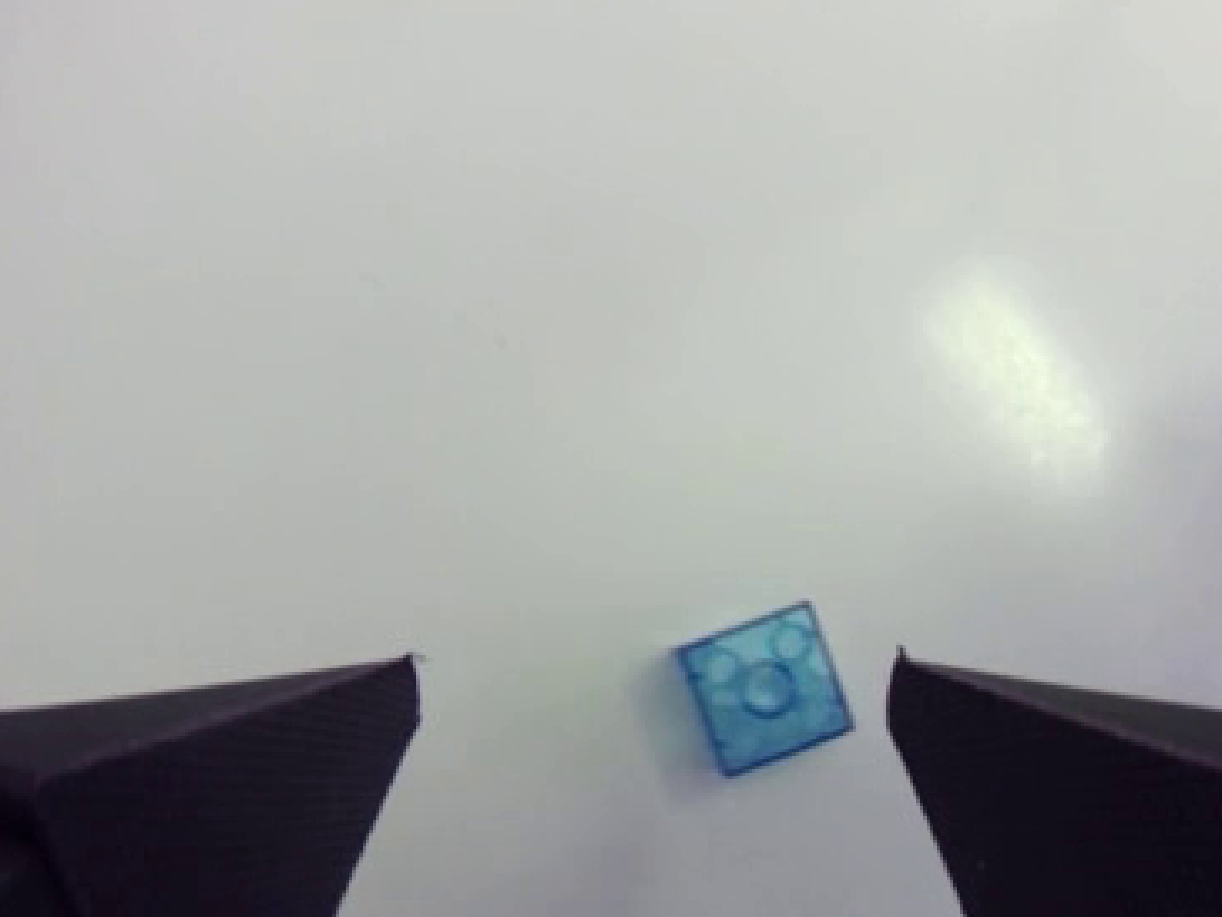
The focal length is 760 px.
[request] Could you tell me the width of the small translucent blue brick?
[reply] 30 millimeters, roughly.
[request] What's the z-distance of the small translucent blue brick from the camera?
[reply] Looks like 160 millimeters.
